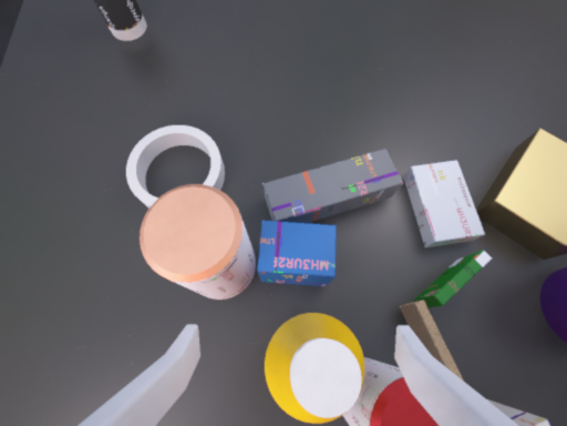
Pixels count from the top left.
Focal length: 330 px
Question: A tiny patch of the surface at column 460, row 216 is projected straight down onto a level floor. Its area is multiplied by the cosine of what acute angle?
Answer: approx. 0 deg

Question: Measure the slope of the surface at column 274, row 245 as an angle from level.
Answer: approx. 0 deg

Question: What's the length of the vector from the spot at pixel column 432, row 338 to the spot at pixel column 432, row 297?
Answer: approx. 3 centimeters

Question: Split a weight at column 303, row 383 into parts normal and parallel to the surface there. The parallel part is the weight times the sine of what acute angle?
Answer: approx. 0 deg

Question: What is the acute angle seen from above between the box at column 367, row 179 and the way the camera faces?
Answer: approx. 72 deg

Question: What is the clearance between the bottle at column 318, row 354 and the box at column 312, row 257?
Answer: approx. 3 centimeters

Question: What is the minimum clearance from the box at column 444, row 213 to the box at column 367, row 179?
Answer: approx. 2 centimeters

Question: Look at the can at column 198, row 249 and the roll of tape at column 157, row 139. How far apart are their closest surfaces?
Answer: approx. 3 centimeters

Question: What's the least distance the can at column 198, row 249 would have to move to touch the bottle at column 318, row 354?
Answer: approx. 5 centimeters

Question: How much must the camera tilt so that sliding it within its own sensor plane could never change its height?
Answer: approx. 20 deg

